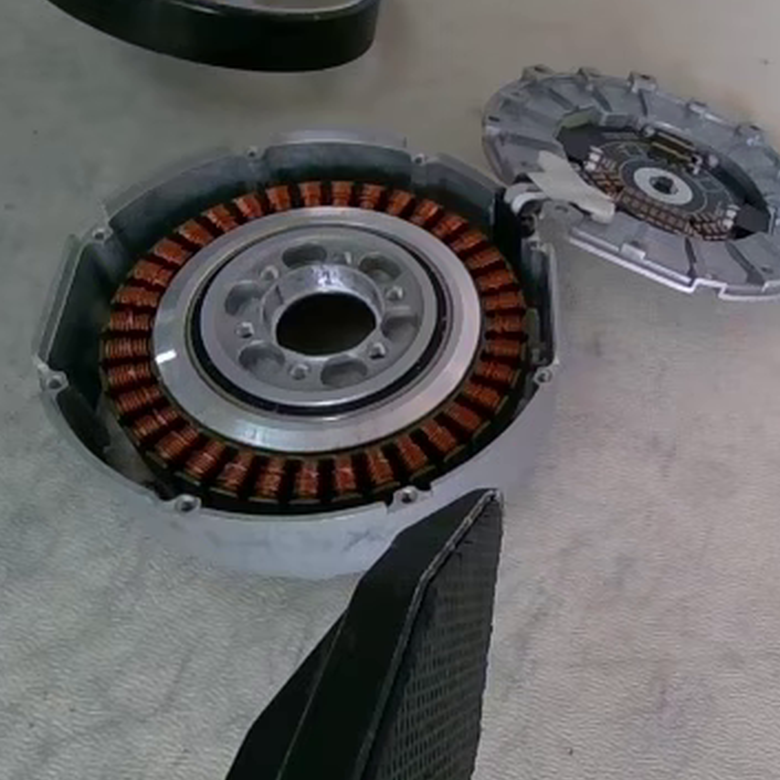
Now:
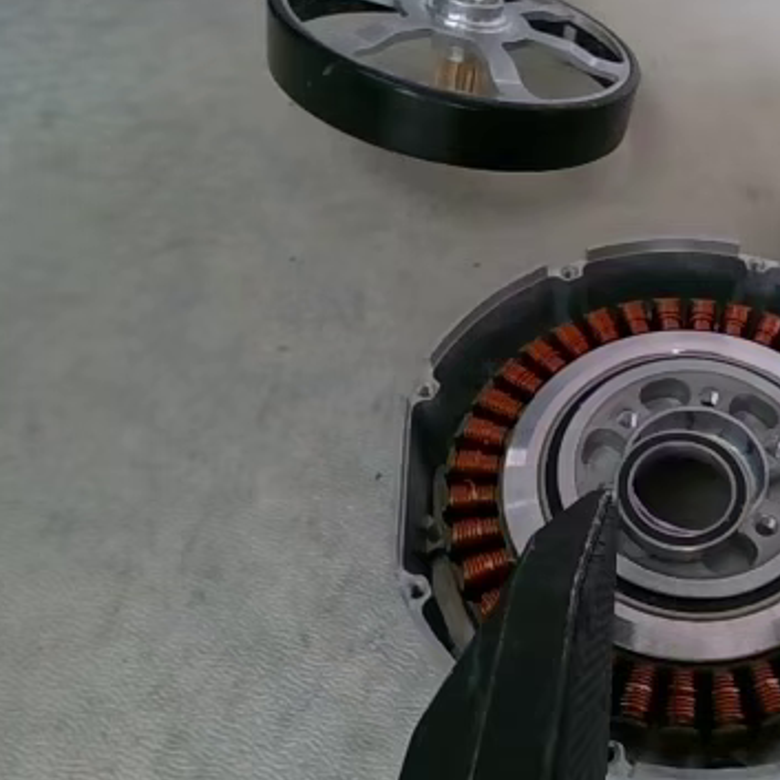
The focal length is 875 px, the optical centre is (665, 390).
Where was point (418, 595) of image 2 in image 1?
[56, 386]
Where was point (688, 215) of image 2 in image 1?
[413, 124]
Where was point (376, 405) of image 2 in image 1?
hidden
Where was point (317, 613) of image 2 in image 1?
[4, 418]
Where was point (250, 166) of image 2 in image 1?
[6, 47]
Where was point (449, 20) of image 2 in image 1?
out of view
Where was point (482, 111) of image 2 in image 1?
[200, 11]
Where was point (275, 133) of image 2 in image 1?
[36, 20]
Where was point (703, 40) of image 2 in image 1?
out of view
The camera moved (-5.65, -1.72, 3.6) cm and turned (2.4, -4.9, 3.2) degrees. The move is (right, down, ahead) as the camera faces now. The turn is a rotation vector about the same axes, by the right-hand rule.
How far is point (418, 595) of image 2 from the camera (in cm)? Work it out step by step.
Match in image 1: (56, 386)
Lens distortion: too large to triangulate
Depth ~ 11.9 cm
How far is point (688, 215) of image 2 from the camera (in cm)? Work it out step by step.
Match in image 1: (413, 124)
Lens distortion: small
Corrected for the turn = (413, 124) rotated by (-2.4, 4.9, -3.2) degrees = (482, 181)
Parallax in x = 482 - 688 = -206 px
Pixels from centre = 482 - 665 = -183 px
Depth = (focal length * move right - pixels from centre * move ahead) / parallax = (875 * (-5.65) - (-183) * 3.6) / (-206) = (-4943.75 - (-658.8)) / (-206) = -4284.95 / (-206) = 20.8 cm
